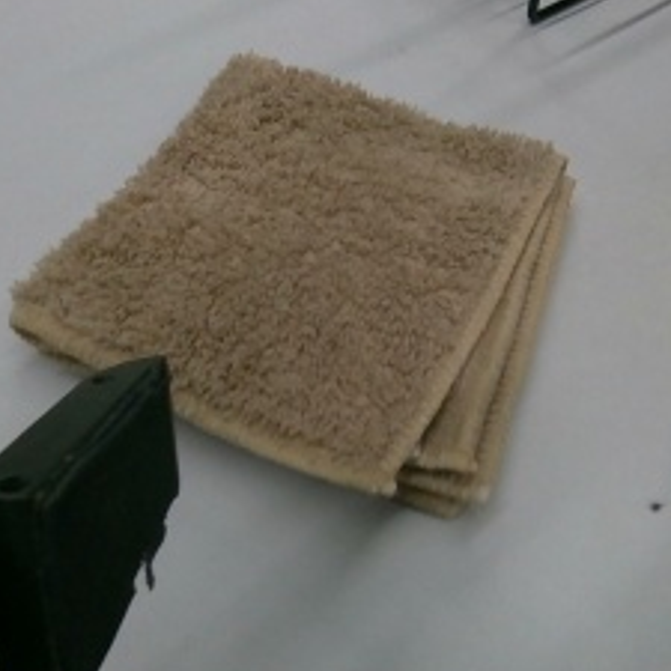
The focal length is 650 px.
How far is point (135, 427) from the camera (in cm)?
8.6
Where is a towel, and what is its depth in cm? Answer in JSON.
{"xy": [308, 263], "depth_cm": 18.4}
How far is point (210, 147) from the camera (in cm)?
21.2
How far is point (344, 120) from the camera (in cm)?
21.8
